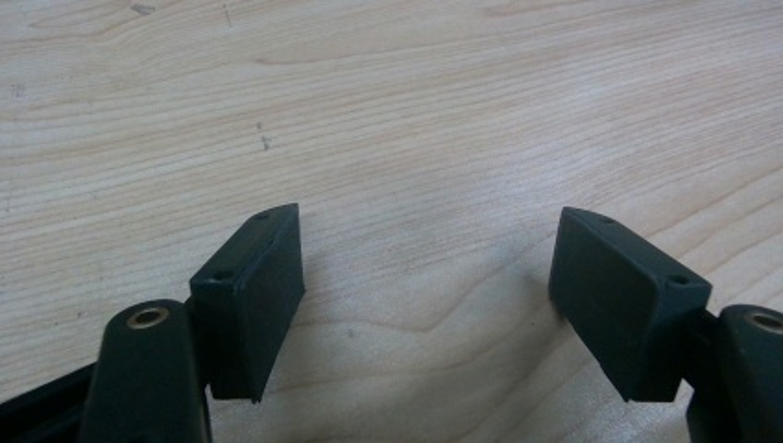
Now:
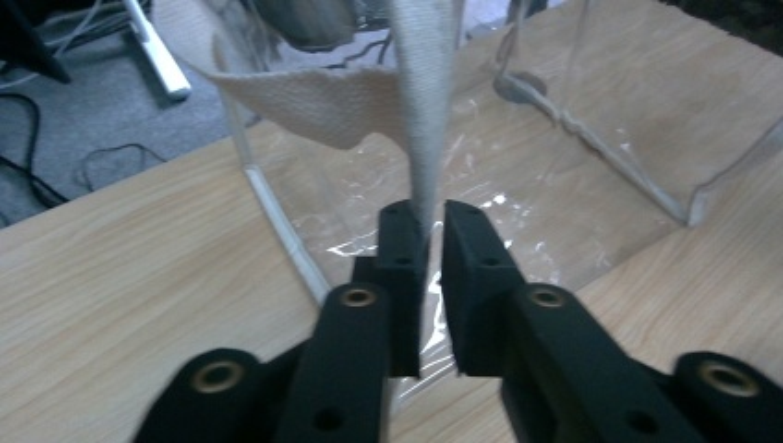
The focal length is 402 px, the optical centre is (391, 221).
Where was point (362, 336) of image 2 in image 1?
on the gripper
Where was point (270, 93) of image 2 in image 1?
out of view
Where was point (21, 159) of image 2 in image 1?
out of view
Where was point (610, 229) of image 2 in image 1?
out of view
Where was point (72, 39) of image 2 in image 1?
out of view
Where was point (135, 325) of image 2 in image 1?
out of view
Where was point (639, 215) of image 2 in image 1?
out of view
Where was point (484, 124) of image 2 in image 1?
out of view
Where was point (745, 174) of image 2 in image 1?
out of view
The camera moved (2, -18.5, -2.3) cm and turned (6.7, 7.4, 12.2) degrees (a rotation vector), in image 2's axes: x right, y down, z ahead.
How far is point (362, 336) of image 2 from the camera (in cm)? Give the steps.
Same point in image 1: it moves with the camera, so can't triangulate
Depth ≈ 6.3 cm
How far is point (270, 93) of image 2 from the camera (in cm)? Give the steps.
Same point in image 1: out of view, so can't triangulate
Depth ≈ 11.5 cm
